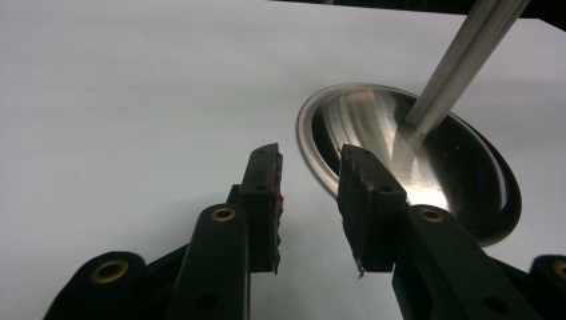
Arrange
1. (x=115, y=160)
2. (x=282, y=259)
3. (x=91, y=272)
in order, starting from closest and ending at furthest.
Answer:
(x=91, y=272), (x=282, y=259), (x=115, y=160)

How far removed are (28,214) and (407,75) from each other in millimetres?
292

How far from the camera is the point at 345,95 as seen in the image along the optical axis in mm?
218

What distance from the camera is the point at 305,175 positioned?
16.2 centimetres

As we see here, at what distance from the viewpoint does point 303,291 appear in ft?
0.38

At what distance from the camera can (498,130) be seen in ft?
0.77

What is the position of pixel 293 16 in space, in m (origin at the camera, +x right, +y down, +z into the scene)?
(0.011, -0.163, 0.327)

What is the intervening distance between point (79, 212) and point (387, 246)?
0.12 meters

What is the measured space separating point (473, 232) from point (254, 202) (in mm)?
138

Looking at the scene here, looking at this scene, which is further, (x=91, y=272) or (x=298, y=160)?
(x=298, y=160)

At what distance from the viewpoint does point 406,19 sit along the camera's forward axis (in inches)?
15.78

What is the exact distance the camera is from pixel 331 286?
4.75 inches

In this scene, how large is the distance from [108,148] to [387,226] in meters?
0.14

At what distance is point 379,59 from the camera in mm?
288

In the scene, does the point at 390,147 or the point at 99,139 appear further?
the point at 390,147

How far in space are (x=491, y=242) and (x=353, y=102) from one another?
121mm

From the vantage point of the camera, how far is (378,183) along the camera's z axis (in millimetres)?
67

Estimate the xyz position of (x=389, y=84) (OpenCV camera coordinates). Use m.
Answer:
(0.093, -0.067, 0.255)

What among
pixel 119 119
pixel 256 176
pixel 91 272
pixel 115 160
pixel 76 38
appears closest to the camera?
pixel 91 272

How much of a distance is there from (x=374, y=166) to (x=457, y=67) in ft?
0.34

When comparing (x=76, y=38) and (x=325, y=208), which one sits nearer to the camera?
(x=325, y=208)

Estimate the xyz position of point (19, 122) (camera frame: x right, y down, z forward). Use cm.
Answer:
(-14.0, -2.0, 15.2)

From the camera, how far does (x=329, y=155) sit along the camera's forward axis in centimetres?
17.1
